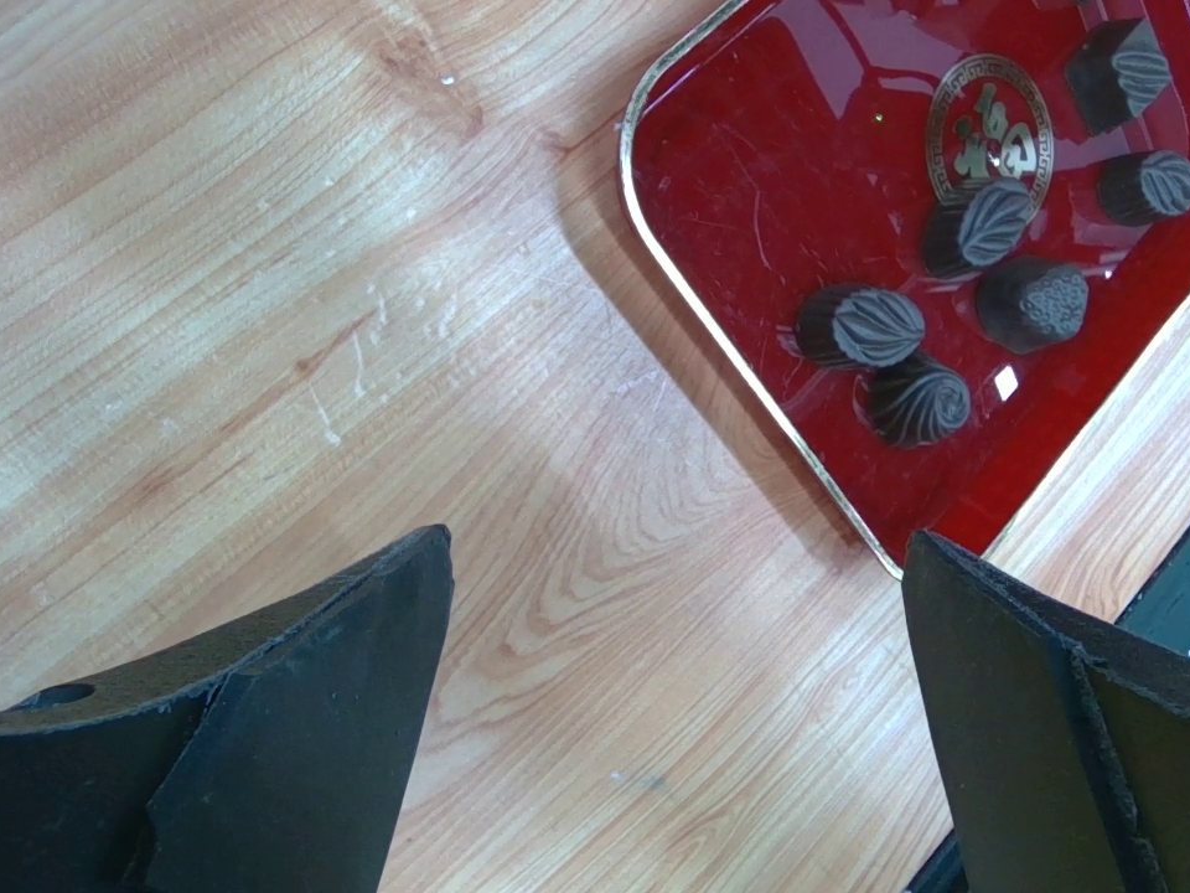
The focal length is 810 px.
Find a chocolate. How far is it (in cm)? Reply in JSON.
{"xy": [859, 320], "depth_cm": 21.4}
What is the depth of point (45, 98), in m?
0.146
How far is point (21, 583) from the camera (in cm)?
15.3
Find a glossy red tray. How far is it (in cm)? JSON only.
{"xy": [776, 169], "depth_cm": 21.5}
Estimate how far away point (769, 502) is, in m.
0.229
